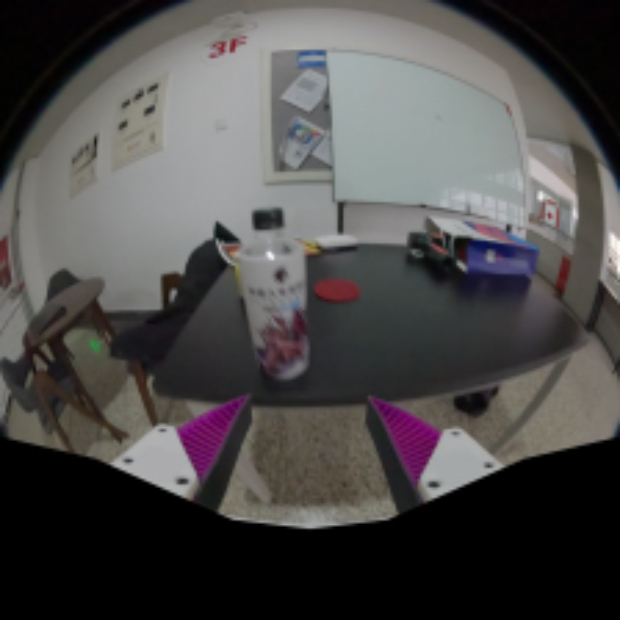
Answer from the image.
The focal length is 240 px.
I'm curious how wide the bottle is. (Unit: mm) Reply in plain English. To fit around the bottle, the fingers should spread 61 mm.
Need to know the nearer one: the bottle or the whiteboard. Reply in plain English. In the comparison between the bottle and the whiteboard, the closer to the camera is the bottle.
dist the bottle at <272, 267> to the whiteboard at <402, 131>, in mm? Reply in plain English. A string stretched from the bottle at <272, 267> to the whiteboard at <402, 131> would measure 1082 mm.
